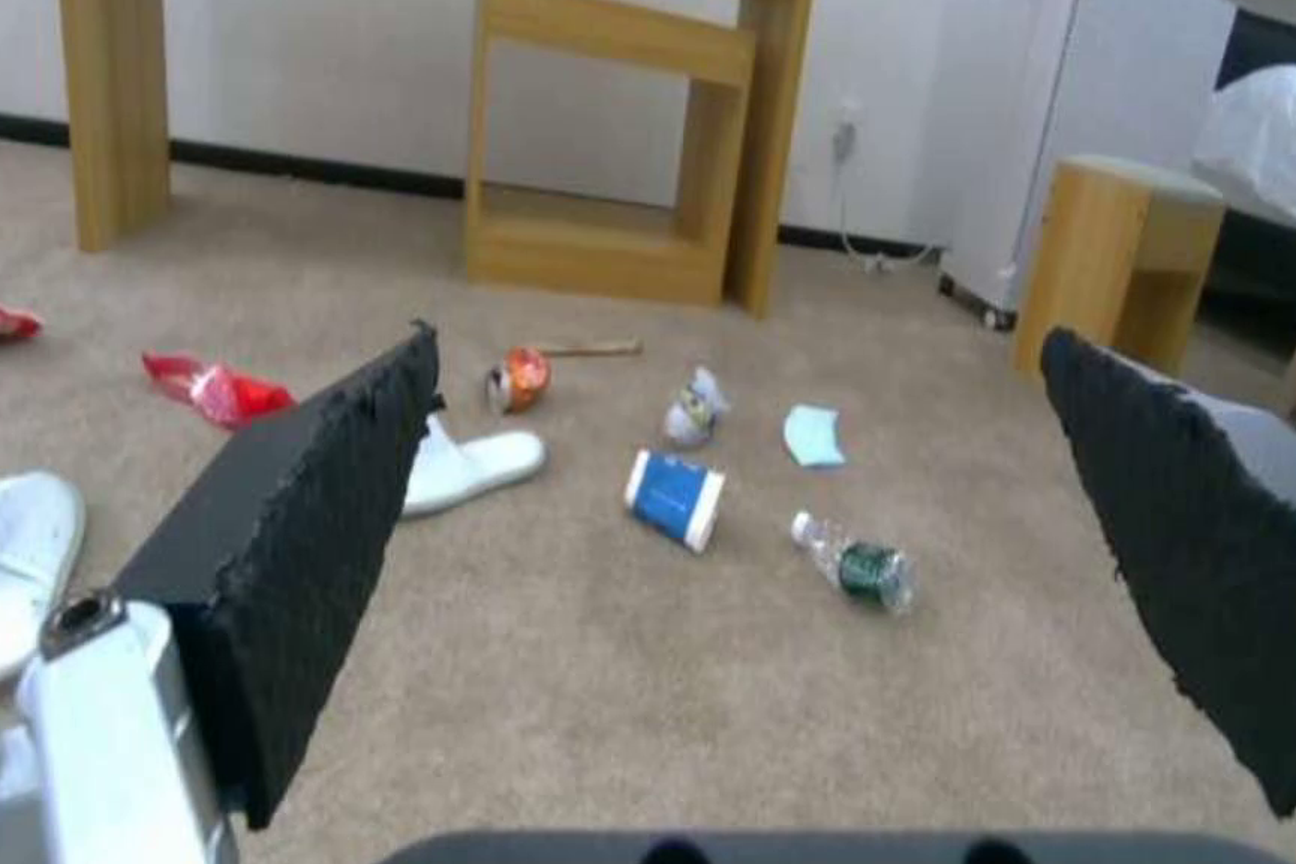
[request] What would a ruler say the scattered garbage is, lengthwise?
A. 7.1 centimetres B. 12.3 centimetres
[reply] B. 12.3 centimetres
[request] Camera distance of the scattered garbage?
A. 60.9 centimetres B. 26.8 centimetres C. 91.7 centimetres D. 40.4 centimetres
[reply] C. 91.7 centimetres
